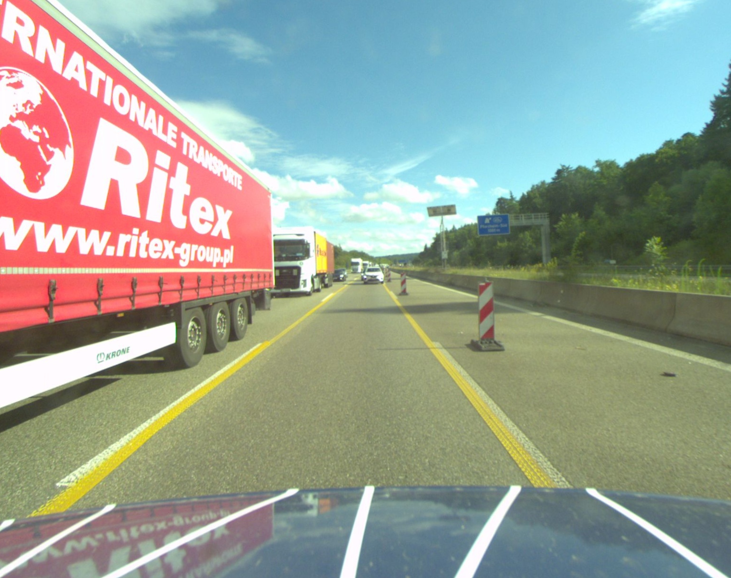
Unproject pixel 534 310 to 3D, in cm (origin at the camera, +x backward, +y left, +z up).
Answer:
(-1428, -558, -70)

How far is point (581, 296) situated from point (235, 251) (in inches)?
390

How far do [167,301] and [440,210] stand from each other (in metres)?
38.2

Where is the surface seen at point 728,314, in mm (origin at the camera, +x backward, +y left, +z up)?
(-7470, -6299, -436)

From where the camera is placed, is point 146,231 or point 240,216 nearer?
point 146,231

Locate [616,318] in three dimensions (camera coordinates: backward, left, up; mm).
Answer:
(-10739, -6248, -719)

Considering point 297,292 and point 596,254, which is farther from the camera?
point 596,254

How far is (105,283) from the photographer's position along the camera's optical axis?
4479 millimetres

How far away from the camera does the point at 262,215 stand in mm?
11352

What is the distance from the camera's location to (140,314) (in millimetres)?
5293

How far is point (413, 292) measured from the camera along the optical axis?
25644mm

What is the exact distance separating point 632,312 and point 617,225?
153ft

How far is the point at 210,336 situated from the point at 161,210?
284cm

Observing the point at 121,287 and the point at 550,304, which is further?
the point at 550,304

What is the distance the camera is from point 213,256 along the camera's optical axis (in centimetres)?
772

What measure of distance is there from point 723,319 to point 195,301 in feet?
29.7

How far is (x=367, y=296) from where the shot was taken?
23205mm

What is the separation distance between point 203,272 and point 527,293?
13.6 meters

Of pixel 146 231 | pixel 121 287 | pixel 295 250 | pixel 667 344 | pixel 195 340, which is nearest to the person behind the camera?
pixel 121 287

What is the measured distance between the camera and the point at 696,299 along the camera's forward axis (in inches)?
341

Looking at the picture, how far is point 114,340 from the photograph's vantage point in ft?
19.0

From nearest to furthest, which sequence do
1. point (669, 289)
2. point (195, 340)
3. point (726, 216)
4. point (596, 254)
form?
point (195, 340)
point (669, 289)
point (726, 216)
point (596, 254)

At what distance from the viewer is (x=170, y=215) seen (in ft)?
20.0
